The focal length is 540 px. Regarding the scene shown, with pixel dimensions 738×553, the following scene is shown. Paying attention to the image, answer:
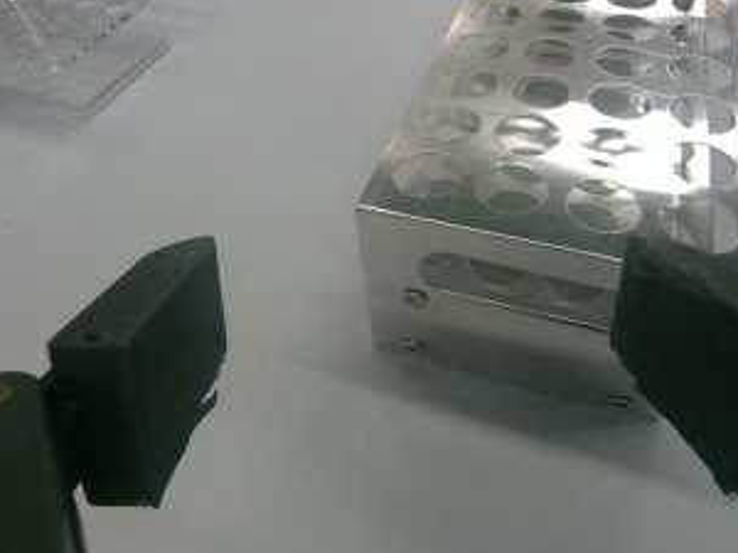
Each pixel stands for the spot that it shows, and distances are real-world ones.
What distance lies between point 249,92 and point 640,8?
206mm

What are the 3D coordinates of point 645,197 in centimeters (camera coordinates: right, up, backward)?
(7.3, 2.1, -13.9)

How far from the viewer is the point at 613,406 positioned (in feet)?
0.58

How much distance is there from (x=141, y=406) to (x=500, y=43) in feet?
0.57

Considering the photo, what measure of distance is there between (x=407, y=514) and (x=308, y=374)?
6.0cm

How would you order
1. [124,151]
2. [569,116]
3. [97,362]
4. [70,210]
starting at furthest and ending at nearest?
[124,151] → [70,210] → [569,116] → [97,362]

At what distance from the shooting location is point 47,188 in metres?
0.27

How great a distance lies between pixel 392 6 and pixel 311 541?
1.096 ft

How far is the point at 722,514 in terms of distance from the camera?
0.16 metres

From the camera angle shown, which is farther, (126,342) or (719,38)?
(719,38)

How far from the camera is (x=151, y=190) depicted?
266 mm

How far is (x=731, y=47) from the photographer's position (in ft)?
0.58

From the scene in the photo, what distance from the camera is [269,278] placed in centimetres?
22.6

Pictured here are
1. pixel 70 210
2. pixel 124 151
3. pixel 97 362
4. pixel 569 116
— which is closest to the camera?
pixel 97 362

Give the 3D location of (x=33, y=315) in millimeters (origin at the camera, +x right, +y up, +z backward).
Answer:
(-139, -16, -223)

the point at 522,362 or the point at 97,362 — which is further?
the point at 522,362

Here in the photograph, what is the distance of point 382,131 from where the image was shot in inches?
11.05

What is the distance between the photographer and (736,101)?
0.524 feet

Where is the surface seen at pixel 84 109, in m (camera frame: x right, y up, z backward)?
(-0.162, 0.096, -0.307)

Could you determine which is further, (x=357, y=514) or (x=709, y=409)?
(x=357, y=514)

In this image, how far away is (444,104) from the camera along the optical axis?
6.67 inches

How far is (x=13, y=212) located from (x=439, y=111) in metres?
0.22

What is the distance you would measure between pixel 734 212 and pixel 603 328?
0.04 metres
